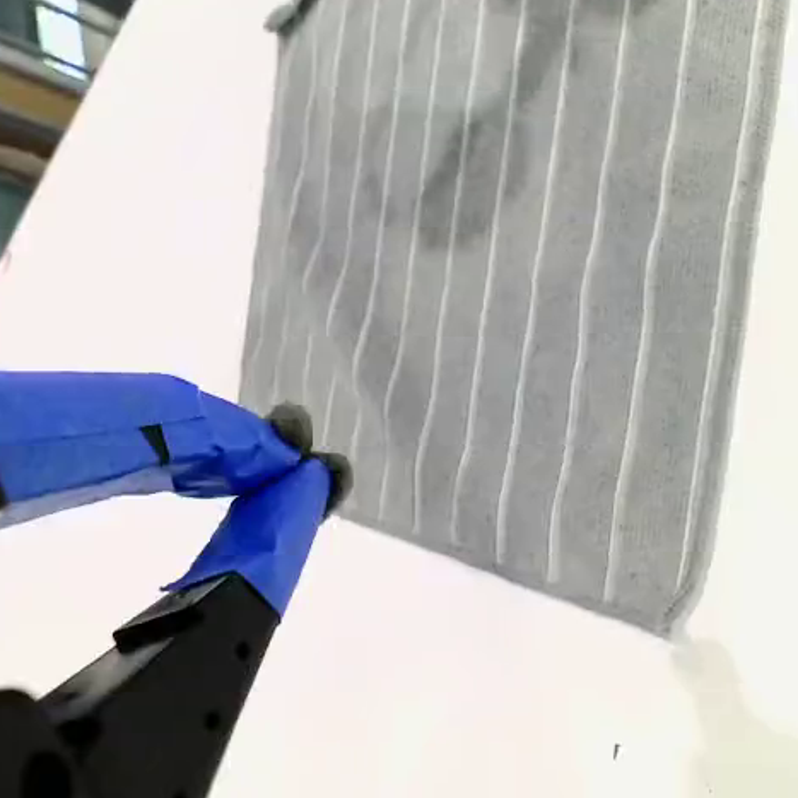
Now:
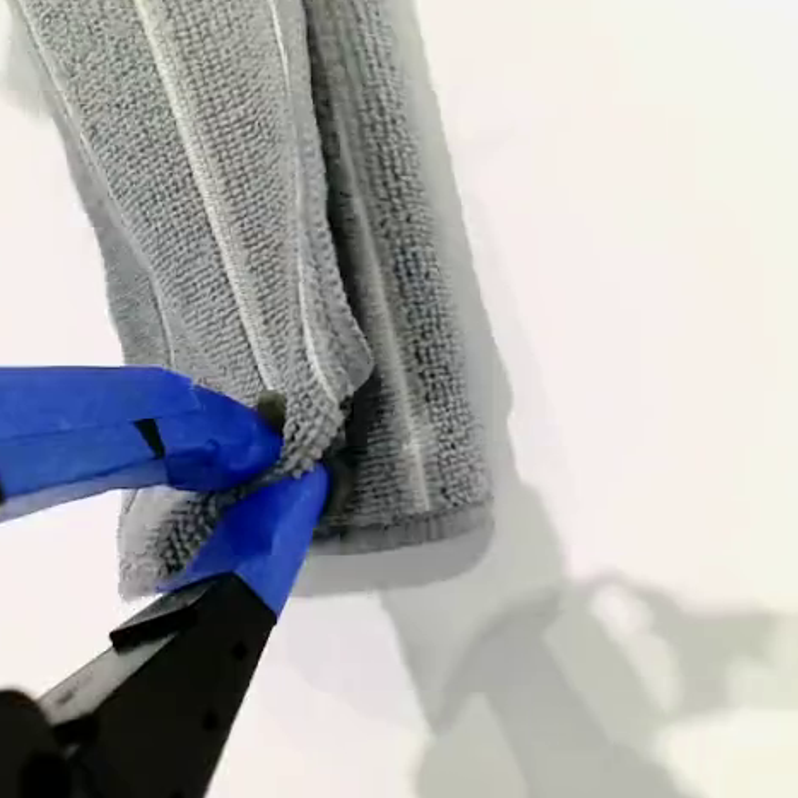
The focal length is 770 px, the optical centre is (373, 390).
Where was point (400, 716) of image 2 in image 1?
[507, 622]
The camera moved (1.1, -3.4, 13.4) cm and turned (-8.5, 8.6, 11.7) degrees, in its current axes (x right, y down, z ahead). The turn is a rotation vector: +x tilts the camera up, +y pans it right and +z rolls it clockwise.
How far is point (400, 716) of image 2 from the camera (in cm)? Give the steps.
Match in image 1: (507, 622)
Lens distortion: small
Without the rotation = (507, 622) rotated by (8.5, -8.6, -11.7) degrees = (419, 481)
Shift in y = 481 − 716 = -235 px
Pixels from centre = 481 − 390 = 91 px
Depth = (focal length × move down − pixels from centre × move ahead) / shift = (770 × (-3.4) − 91 × 13.4) / (-235) = (-2618 − 1219.4) / (-235) = -3837.4 / (-235) = 16.3 cm
